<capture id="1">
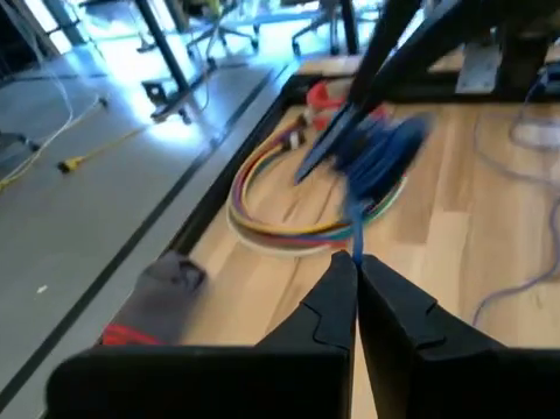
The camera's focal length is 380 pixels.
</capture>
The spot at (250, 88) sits 3.01m from the camera.
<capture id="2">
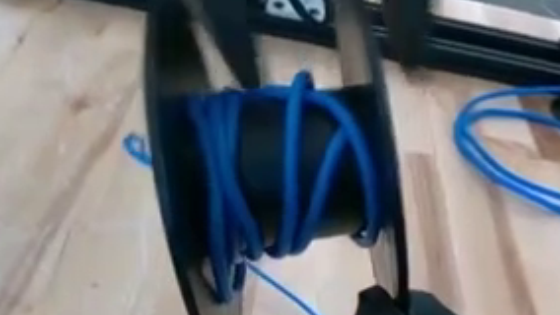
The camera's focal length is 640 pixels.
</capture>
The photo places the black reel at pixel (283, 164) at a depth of 0.11m.
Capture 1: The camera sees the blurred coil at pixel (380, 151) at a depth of 0.17m.
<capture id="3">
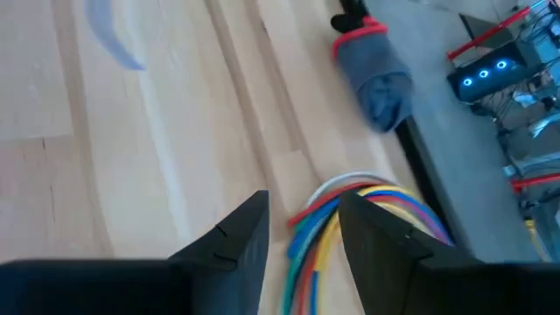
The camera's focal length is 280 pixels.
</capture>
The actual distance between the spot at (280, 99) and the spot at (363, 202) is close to 0.19m.
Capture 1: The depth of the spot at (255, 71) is 3.24m.
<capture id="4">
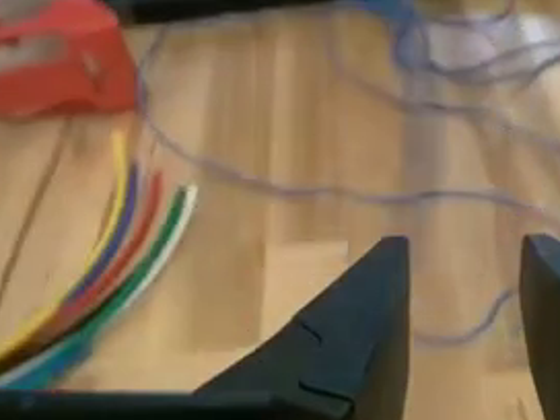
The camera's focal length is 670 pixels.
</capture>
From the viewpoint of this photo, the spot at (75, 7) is 0.42m away.
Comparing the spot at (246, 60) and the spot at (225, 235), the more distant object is the spot at (246, 60).
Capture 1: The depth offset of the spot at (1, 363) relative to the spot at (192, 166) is -0.77m.
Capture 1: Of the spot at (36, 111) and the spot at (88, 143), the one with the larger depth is the spot at (36, 111).
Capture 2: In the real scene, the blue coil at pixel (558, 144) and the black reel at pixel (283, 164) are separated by 0.44m, point to point.
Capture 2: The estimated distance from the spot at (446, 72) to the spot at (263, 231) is 0.48m.
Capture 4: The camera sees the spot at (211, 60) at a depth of 0.47m.
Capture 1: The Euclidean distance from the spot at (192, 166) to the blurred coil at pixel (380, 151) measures 2.28m.
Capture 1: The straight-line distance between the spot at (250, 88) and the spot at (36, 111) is 2.17m.
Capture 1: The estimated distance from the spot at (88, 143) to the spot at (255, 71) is 1.44m.
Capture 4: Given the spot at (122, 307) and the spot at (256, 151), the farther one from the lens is the spot at (256, 151).
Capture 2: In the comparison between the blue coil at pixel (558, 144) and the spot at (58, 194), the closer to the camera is the spot at (58, 194).
